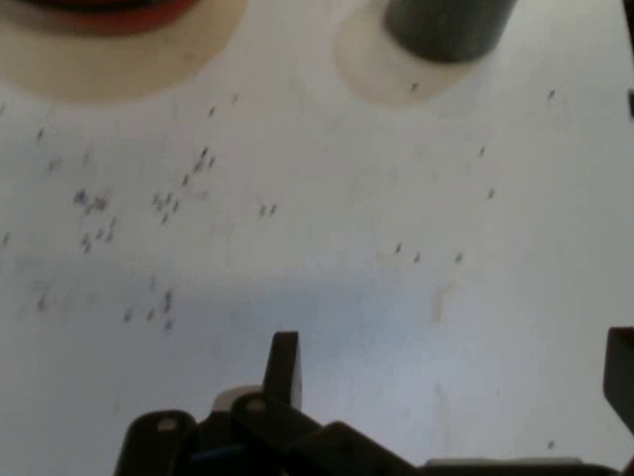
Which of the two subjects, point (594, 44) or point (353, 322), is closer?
point (353, 322)

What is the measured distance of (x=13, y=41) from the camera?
0.368m

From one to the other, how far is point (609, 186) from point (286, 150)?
0.165 meters

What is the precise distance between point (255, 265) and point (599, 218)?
0.172 metres

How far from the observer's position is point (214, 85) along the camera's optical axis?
1.196ft

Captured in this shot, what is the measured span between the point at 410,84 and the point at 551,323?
0.473 feet

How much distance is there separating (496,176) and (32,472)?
0.252 metres

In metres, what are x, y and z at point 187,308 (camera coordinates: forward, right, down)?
(0.316, -0.059, 0.032)

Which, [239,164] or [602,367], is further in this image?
[239,164]

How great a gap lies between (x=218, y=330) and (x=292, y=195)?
0.076 m

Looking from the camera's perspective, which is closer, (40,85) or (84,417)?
(84,417)

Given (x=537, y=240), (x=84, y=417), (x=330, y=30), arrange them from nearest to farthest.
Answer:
(x=84, y=417) → (x=537, y=240) → (x=330, y=30)

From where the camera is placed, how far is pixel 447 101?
36.6 cm

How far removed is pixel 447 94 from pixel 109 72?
180 millimetres

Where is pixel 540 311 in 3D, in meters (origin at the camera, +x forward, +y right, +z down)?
(0.323, 0.105, 0.035)

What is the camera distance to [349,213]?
33.8 centimetres

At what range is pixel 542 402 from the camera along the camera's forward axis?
1.006 feet

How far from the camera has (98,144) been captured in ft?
1.143

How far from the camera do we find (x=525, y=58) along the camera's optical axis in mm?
378

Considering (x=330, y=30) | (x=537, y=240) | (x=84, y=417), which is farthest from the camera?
(x=330, y=30)

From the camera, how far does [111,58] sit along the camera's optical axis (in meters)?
0.368

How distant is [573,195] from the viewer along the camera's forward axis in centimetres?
34.7

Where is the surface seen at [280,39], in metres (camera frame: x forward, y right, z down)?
(0.377, -0.020, -0.109)
